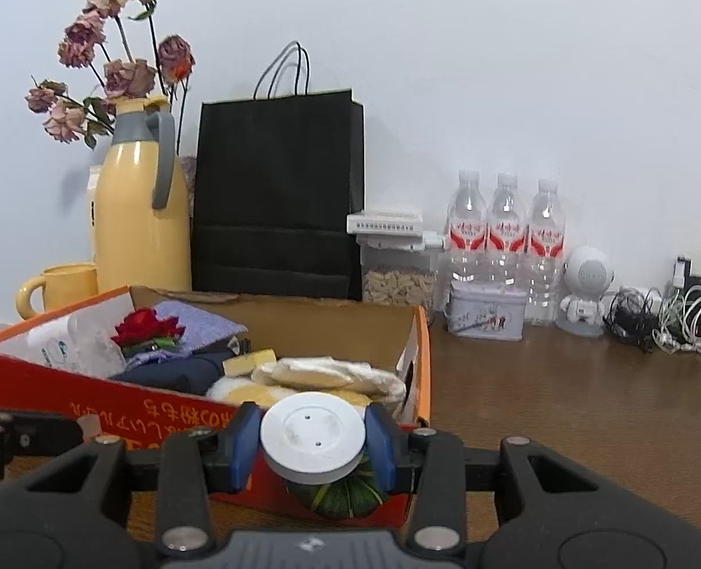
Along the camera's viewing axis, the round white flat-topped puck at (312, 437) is 127 mm out.
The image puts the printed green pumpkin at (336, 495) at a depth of 197 mm.
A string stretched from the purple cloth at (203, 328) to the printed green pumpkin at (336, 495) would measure 212 mm.
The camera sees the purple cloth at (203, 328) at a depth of 357 mm.
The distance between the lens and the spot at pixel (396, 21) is 621 mm.
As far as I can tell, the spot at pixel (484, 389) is 390 mm from the camera.
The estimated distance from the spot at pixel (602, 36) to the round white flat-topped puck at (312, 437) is 786 mm.
